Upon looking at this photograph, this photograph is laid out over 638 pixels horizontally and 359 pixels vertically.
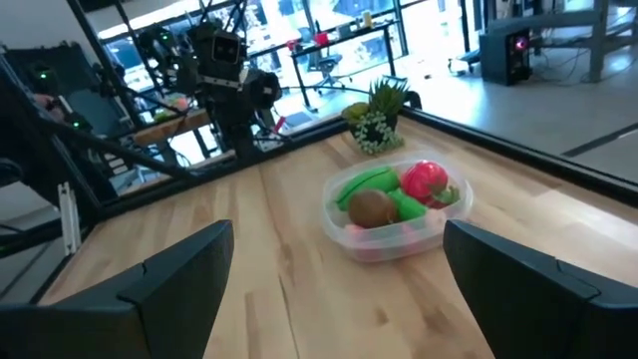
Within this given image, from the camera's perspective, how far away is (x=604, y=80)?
282.8 centimetres

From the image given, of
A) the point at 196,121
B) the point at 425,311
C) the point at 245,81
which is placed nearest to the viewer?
the point at 425,311

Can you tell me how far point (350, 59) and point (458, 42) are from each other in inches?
59.71

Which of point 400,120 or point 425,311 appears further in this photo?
point 400,120

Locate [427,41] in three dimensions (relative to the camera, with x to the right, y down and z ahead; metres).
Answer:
(1.645, -2.082, 4.851)

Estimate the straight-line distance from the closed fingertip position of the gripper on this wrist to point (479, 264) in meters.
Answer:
0.040

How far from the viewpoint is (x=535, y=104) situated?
2811 millimetres

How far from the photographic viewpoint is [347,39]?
185.02 inches

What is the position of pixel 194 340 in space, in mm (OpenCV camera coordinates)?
(-30, 39, 78)

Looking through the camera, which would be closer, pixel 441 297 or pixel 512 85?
pixel 441 297

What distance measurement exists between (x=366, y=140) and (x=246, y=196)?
247 mm

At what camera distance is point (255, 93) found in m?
0.559

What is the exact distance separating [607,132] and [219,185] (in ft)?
8.439

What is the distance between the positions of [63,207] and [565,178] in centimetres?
85.2

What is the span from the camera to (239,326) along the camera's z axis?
1.081ft

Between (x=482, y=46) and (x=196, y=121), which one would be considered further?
(x=482, y=46)

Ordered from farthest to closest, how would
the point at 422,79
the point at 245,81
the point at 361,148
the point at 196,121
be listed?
the point at 422,79, the point at 196,121, the point at 361,148, the point at 245,81

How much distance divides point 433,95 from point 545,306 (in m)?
4.076

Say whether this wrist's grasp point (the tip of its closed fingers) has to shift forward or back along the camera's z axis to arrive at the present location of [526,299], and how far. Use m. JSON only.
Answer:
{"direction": "back", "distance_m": 0.037}

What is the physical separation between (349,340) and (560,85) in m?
3.668

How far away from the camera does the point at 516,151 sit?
1.475 ft

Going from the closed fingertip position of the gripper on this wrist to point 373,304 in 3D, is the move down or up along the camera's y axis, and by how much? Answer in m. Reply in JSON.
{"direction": "down", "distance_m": 0.100}

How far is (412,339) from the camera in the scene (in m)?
0.265

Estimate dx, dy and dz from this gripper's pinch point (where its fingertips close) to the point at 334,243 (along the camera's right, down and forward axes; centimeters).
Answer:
(1.0, 6.1, 29.6)

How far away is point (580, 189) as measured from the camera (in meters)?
0.363

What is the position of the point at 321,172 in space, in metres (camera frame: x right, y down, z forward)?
(0.007, -0.014, 0.604)

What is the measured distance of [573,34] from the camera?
10.156ft
